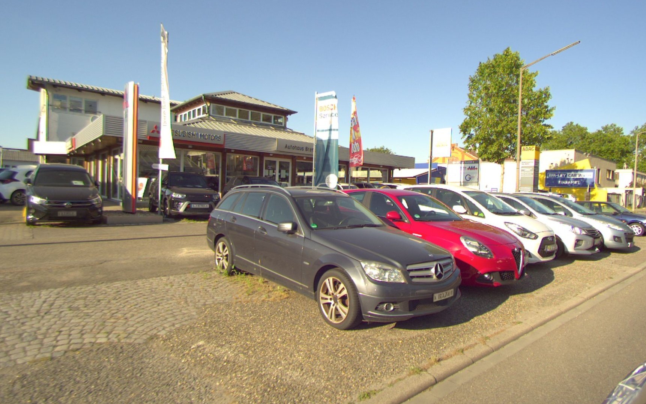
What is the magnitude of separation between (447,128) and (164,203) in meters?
17.0

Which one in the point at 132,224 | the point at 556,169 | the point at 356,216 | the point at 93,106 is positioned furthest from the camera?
the point at 556,169

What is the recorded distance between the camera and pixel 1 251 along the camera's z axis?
22.0ft

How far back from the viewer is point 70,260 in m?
6.29

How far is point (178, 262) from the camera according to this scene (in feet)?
21.9

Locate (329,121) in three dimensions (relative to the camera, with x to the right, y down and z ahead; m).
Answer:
(0.30, -3.29, 15.74)

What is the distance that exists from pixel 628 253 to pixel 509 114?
1067 inches

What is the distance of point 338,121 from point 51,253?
1126 cm

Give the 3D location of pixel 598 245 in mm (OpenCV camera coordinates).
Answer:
(6634, 1012, 8821)

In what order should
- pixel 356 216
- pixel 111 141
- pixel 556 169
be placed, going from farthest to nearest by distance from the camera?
pixel 556 169
pixel 111 141
pixel 356 216

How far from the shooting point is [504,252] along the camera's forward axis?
5.31m

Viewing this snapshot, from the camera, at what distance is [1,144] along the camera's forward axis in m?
58.3

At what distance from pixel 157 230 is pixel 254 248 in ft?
20.2

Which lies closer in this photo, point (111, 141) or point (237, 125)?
point (111, 141)

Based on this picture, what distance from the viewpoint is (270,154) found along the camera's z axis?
66.3 feet

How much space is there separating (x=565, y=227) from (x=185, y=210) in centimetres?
1106

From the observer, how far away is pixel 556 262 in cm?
805

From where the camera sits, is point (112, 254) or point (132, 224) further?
point (132, 224)

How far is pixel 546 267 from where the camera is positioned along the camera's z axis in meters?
7.37

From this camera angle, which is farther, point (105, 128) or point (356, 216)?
point (105, 128)

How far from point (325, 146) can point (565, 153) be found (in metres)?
49.5

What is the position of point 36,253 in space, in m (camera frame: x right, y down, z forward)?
(-5.06, 0.87, 6.71)

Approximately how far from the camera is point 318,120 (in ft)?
52.8
